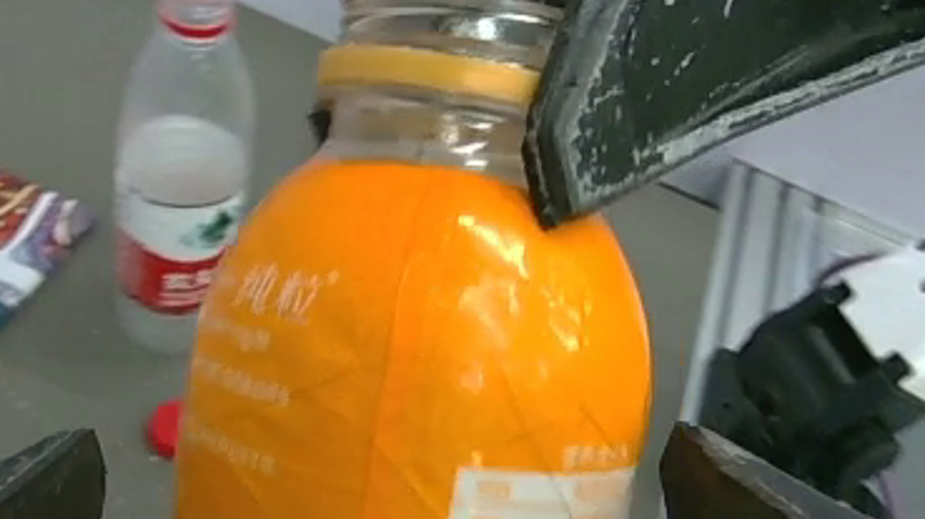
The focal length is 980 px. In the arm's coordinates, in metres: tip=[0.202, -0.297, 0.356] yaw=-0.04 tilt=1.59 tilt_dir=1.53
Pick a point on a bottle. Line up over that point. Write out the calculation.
Bottle: pixel (184, 156)
Where the gripper would land: (377, 453)
Gap right in the picture ≈ -0.057 m
Gap up in the picture ≈ 0.267 m
Picture right, in the arm's axes = (cos(yaw), sin(yaw)) = (cos(-0.04), sin(-0.04)) = (0.999, -0.040)
Picture up, in the arm's axes = (-sin(yaw), cos(yaw)) = (0.040, 0.999)
Move = gap right · picture right + gap up · picture up = -0.057 · (0.999, -0.040) + 0.267 · (0.040, 0.999) = (-0.046, 0.269) m
Goal = tip + move = (0.202, -0.297) + (-0.046, 0.269) = (0.156, -0.028) m
Distance to move = √((-0.046)² + 0.269²) = 0.273 m
Lined up to begin with (within 0.02 m)? 0.273 ≥ 0.02, so no
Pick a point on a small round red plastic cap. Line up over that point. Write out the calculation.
Small round red plastic cap: pixel (154, 437)
Where the gripper would land: (377, 453)
Gap right in the picture ≈ -0.059 m
Gap up in the picture ≈ 0.213 m
Picture right, in the arm's axes = (cos(yaw), sin(yaw)) = (cos(-0.04), sin(-0.04)) = (0.999, -0.040)
Picture up, in the arm's axes = (-sin(yaw), cos(yaw)) = (0.040, 0.999)
Move = gap right · picture right + gap up · picture up = -0.059 · (0.999, -0.040) + 0.213 · (0.040, 0.999) = (-0.050, 0.215) m
Goal = tip + move = (0.202, -0.297) + (-0.050, 0.215) = (0.152, -0.082) m
Distance to move = √((-0.050)² + 0.215²) = 0.221 m
Lined up to begin with (within 0.02 m)? 0.221 ≥ 0.02, so no
